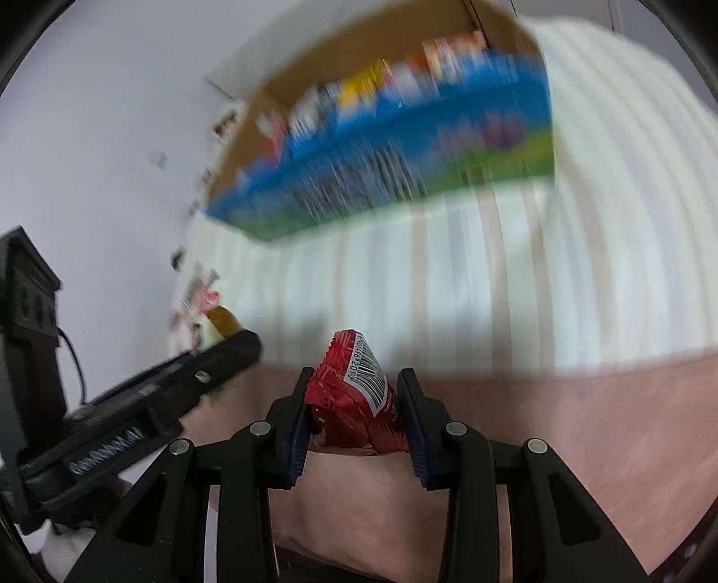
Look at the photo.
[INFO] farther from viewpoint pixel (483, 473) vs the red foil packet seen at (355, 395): The red foil packet seen at (355, 395).
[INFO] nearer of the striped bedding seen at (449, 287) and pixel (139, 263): The striped bedding seen at (449, 287).
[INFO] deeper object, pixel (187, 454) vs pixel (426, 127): Pixel (426, 127).
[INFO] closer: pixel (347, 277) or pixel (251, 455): Pixel (251, 455).
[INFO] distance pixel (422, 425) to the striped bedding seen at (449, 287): 16.1 centimeters.
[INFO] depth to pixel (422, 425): 8.3 centimeters.
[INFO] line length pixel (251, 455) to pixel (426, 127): 19.6 centimeters.
